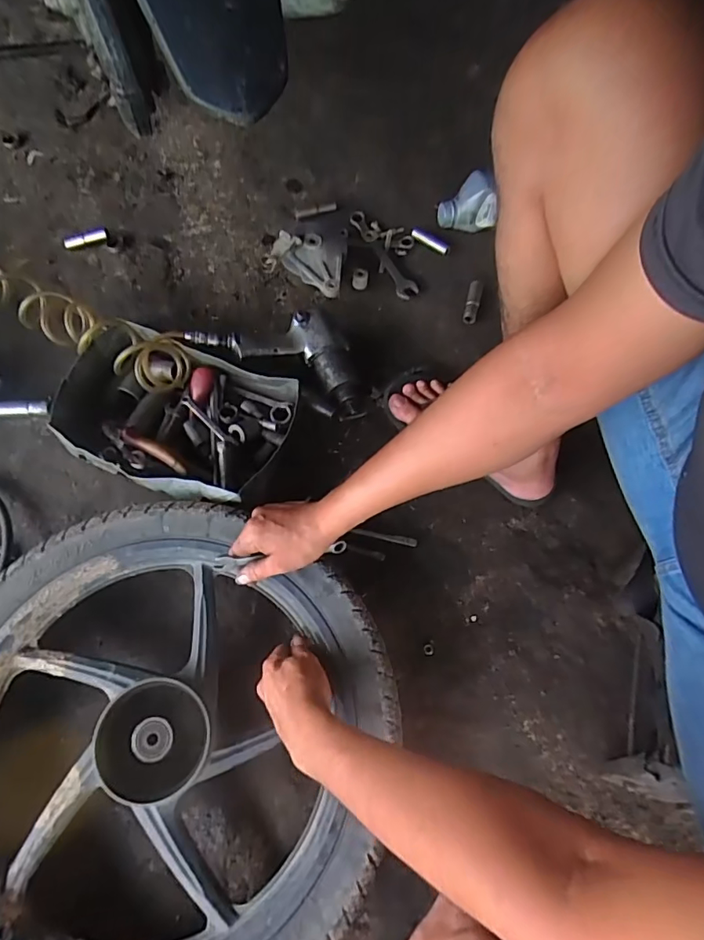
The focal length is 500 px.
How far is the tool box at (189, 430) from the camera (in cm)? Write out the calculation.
Endpoints: (61, 383), (279, 453)
Physical size ≈ 34.1 cm
Size in pixels = √((279 - 61)² + (453 - 383)²) = 229 px
Distance from the camera = focal length · physical size / size in pixels = 500 · 34.1 / 229 = 74.5 cm
